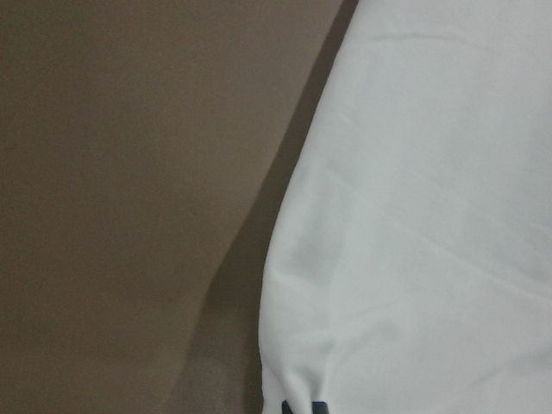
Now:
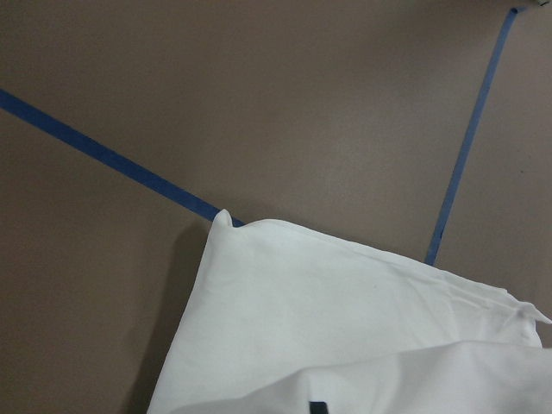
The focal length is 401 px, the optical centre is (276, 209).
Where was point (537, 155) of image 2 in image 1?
out of view
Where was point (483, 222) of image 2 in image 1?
out of view
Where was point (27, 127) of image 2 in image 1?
out of view
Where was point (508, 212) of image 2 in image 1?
out of view
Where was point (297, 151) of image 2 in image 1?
out of view
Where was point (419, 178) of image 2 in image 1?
out of view
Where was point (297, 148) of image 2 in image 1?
out of view
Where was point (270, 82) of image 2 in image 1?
out of view
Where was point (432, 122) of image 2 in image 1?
out of view
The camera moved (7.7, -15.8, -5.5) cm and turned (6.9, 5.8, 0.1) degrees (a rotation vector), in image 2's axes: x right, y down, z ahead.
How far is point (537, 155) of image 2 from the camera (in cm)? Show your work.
Same point in image 1: out of view, so can't triangulate
Estimated depth: about 40.5 cm
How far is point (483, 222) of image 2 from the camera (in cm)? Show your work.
Same point in image 1: out of view, so can't triangulate
Estimated depth: about 36.7 cm
